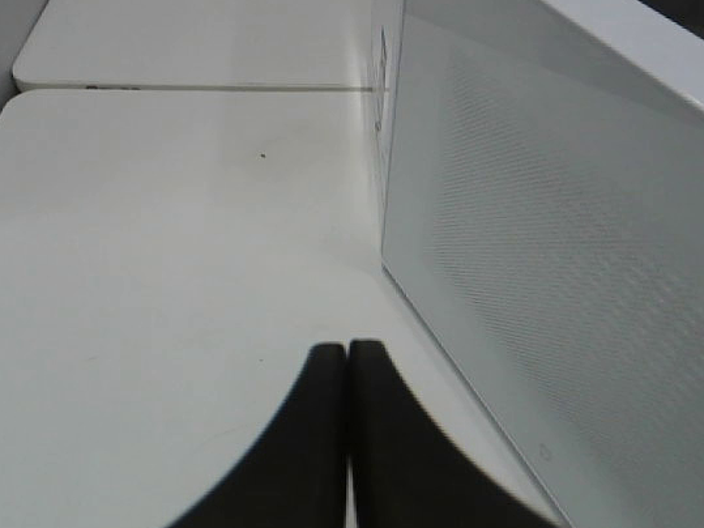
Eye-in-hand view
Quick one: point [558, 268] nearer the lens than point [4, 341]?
yes
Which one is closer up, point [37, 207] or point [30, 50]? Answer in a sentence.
Of point [37, 207] and point [30, 50], the lower depth value goes to point [37, 207].
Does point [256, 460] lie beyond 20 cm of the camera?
no
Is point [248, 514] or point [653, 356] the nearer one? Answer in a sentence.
When point [248, 514] and point [653, 356] are compared by distance to the camera, the closer is point [248, 514].
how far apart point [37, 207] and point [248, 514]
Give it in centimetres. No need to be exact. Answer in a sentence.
Point [248, 514] lies at a distance from point [37, 207] of about 51 cm.
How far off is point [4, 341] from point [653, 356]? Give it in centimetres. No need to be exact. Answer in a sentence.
The segment joining point [653, 356] and point [4, 341] has a length of 39 cm.
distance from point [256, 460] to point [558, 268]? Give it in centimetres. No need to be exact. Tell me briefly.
Point [256, 460] and point [558, 268] sit about 23 cm from each other.
